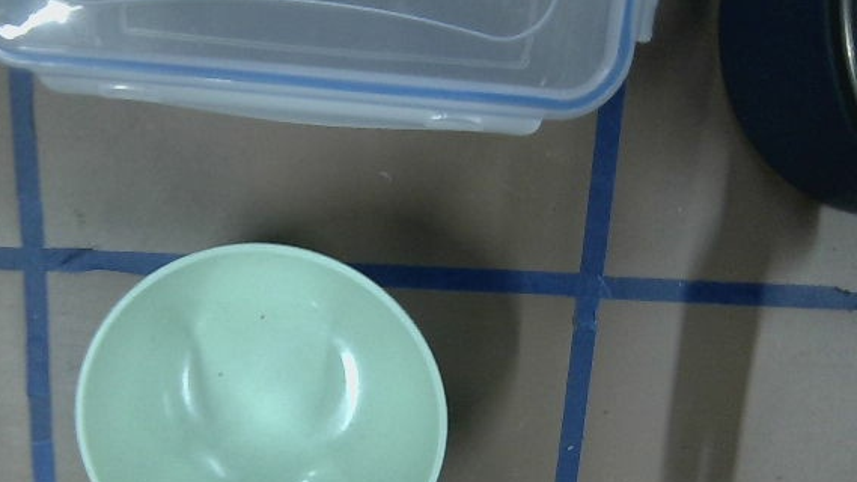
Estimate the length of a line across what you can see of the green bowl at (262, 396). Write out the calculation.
Real size ≈ 13.2 cm
Opposite edges: (89, 349), (435, 481)
Apparent size = √((435 − 89)² + (481 − 349)²) = 370 px
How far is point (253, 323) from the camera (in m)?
0.297
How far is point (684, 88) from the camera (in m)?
0.279
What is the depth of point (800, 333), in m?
0.301
